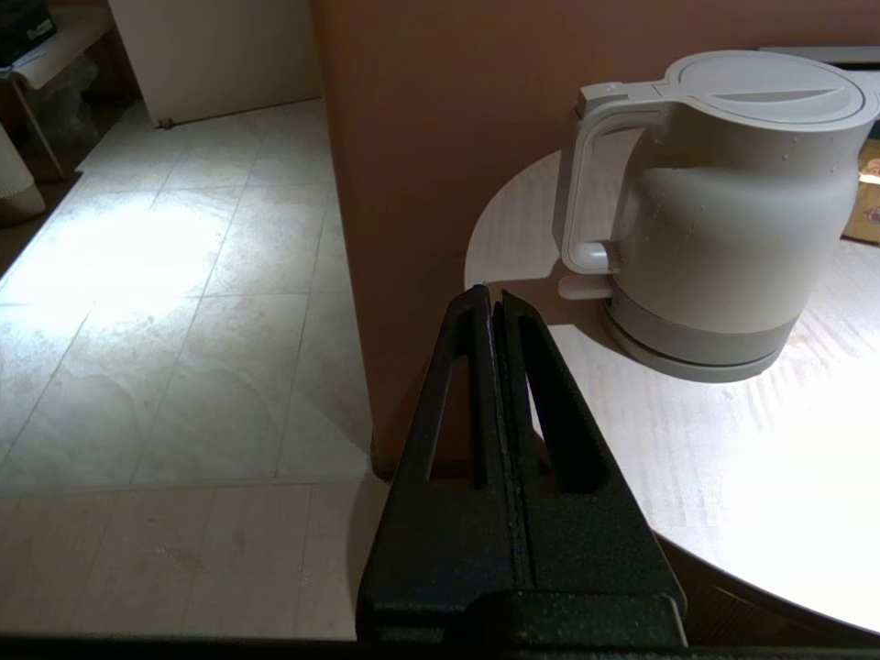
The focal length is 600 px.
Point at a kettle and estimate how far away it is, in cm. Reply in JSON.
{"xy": [736, 198], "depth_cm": 33.5}
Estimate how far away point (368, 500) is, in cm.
115.2
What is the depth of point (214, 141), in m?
2.17
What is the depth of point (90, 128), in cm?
217.0
